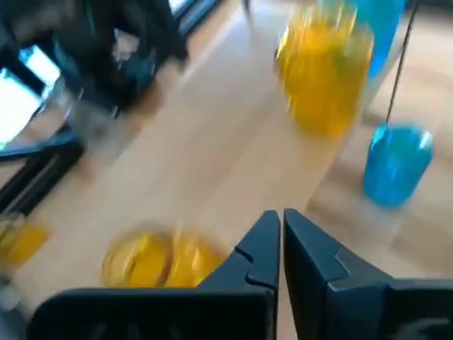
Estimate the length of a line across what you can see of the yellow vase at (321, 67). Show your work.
Real size ~ 7.0 cm
Opposite edges: (276, 58), (365, 76)
Size in pixels = sqrt((365 - 276)**2 + (76 - 58)**2) = 91 px
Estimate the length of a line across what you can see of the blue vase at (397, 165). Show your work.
Real size ~ 5.9 cm
Opposite edges: (368, 154), (421, 175)
Size in pixels = sqrt((421 - 368)**2 + (175 - 154)**2) = 57 px
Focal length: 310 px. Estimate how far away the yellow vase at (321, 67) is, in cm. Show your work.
Depth = focal length * real size / size in pixels = 310 * 7.0 / 91 = 23.8 cm
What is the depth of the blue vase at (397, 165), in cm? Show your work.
Depth = focal length * real size / size in pixels = 310 * 5.9 / 57 = 32.1 cm
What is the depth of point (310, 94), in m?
0.246
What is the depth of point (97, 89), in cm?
54.6
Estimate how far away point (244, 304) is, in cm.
3.5
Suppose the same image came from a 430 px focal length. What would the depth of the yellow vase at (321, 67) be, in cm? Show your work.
Depth = focal length * real size / size in pixels = 430 * 7.0 / 91 = 33.1 cm
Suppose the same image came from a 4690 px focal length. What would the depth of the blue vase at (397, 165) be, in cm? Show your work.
Depth = focal length * real size / size in pixels = 4690 * 5.9 / 57 = 485.5 cm
